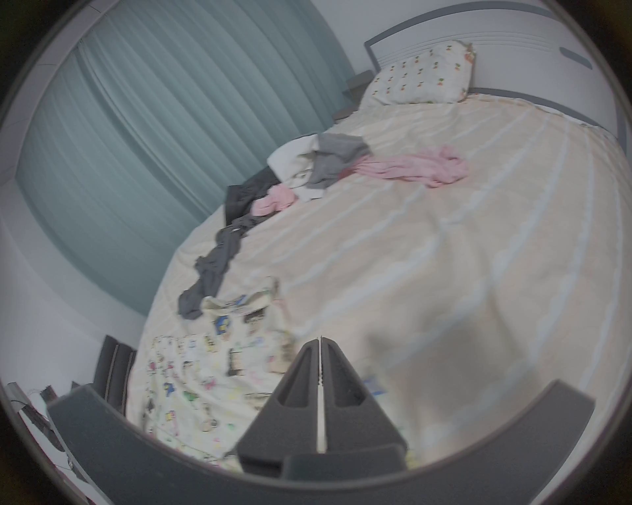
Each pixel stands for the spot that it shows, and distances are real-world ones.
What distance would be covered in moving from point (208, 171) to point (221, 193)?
201mm

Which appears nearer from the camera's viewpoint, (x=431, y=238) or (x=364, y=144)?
(x=431, y=238)

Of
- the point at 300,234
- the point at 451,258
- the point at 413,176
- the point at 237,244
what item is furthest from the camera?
the point at 237,244

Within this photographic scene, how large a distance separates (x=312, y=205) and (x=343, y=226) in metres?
0.129

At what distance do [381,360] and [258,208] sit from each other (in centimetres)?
42.8

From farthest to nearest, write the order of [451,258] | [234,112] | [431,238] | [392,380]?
1. [234,112]
2. [431,238]
3. [451,258]
4. [392,380]

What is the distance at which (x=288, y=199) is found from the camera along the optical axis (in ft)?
1.412

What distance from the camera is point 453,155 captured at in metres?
0.215

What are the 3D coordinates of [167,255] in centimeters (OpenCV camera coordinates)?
(-138.8, 2.5, 128.6)

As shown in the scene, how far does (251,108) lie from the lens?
956 millimetres

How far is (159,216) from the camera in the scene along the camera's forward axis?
1.090 metres

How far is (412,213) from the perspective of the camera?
0.210 metres

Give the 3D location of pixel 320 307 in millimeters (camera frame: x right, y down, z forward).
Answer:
(6, 65, 198)

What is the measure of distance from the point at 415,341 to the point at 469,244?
4.64 inches

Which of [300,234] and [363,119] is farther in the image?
[363,119]

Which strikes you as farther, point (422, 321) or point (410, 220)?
point (410, 220)

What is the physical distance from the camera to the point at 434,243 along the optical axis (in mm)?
169

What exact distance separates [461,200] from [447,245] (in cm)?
8.2

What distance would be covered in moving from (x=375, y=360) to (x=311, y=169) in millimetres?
405

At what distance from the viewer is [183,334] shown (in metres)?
0.320

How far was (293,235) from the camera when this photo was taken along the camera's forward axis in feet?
1.102

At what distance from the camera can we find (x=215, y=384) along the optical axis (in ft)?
0.638

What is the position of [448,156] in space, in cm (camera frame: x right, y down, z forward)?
(22.6, -16.4, 22.0)
